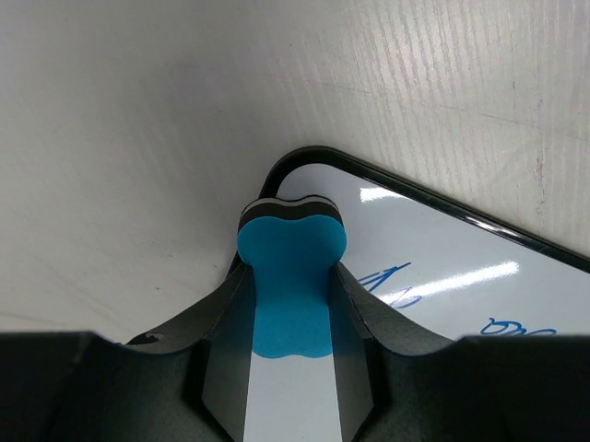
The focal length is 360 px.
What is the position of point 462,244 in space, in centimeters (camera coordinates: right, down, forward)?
(7.0, 0.8, 15.3)

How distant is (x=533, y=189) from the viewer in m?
0.140

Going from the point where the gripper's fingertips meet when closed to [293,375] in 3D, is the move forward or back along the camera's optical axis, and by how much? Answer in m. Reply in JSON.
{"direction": "forward", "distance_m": 0.049}

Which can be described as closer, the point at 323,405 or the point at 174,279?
the point at 174,279

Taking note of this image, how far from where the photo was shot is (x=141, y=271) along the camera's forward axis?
0.555 ft

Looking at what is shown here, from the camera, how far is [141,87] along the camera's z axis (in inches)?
5.09

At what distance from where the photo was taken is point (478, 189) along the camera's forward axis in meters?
0.141

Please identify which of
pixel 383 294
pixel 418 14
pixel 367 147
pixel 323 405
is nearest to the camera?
pixel 418 14

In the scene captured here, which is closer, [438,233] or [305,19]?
[305,19]

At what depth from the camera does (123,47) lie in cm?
12.3

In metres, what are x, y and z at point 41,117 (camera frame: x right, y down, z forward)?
(-0.098, -0.042, 0.137)

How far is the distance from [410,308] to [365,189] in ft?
0.218

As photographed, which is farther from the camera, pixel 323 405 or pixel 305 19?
pixel 323 405

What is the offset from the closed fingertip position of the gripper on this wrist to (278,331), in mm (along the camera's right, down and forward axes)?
(-6, 27, 2)

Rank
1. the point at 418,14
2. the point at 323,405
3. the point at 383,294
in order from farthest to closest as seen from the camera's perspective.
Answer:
the point at 323,405, the point at 383,294, the point at 418,14

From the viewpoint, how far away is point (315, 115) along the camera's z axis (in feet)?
0.429

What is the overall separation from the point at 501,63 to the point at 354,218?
7.4cm

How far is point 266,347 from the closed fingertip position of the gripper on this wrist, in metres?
0.037

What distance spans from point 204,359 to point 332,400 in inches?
6.56

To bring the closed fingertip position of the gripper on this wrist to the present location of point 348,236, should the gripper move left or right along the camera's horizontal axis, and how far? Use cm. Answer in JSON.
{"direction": "right", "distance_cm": 2.4}

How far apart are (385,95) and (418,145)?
23 mm

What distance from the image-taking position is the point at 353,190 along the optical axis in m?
0.143

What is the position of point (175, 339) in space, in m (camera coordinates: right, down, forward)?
(-0.024, 0.022, 0.071)

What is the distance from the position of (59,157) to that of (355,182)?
0.119 metres

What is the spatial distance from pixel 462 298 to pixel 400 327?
0.103 meters

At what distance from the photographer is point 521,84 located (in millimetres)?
122

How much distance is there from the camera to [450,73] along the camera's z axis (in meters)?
0.122
